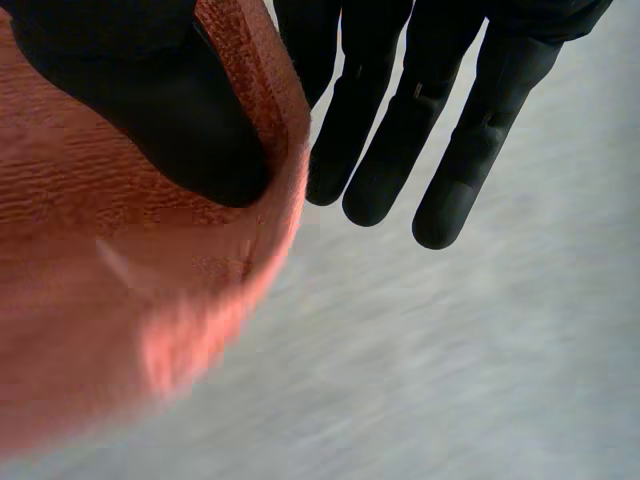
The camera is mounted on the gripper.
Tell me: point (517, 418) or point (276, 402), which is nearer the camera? It looks like point (276, 402) is nearer.
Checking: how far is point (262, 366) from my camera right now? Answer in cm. Point (262, 366) sits about 58.2 centimeters away.
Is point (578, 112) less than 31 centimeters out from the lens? No.
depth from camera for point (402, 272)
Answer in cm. Depth: 63.1 centimeters.
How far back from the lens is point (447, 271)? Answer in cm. Maybe 64.8 centimeters.
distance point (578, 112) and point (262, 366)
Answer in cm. The distance is about 68.1 centimeters.
